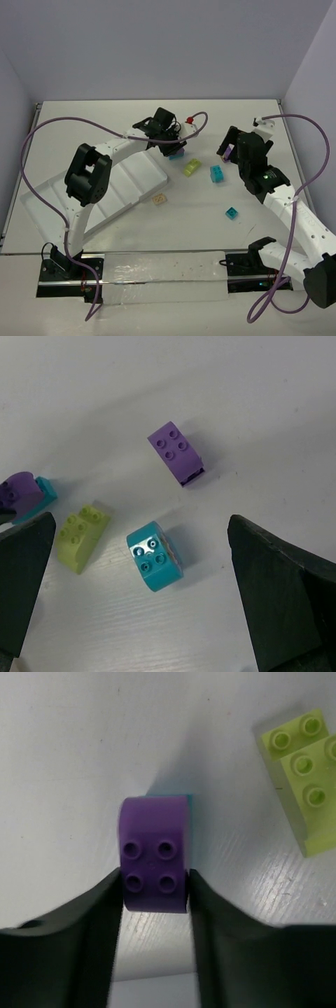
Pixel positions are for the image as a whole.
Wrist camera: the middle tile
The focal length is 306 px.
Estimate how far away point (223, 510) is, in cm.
33.9
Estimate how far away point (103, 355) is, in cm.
43.1
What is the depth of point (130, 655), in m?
0.327
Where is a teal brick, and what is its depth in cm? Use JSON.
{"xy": [155, 555], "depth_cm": 28.5}
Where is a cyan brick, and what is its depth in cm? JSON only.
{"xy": [43, 490], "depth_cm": 38.0}
